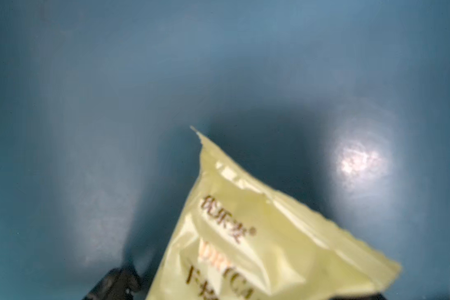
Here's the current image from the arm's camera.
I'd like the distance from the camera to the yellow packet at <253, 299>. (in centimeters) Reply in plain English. It's about 6.0 cm away.
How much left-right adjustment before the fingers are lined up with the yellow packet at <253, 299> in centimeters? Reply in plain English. It comes to 0.7 cm right.
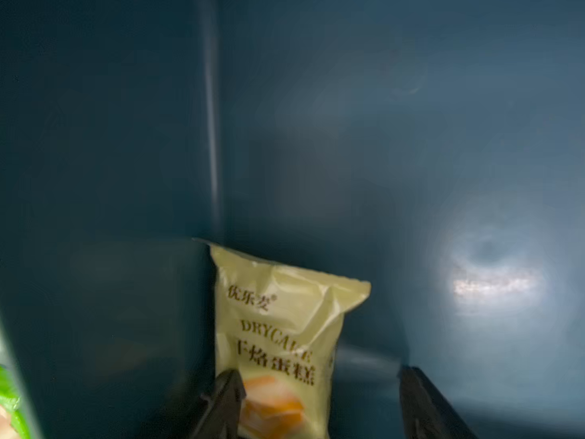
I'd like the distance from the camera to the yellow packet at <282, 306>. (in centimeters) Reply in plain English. It's about 7.9 cm away.
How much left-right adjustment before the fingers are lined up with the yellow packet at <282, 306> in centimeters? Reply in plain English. It comes to 0.8 cm left.
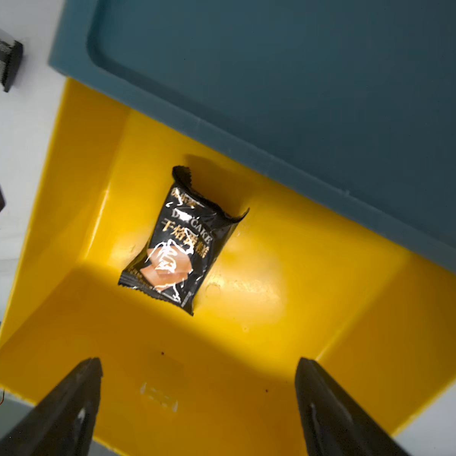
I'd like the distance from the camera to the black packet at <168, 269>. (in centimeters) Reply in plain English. It's about 16.6 cm away.
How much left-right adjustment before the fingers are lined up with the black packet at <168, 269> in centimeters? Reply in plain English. It comes to 2.1 cm left.
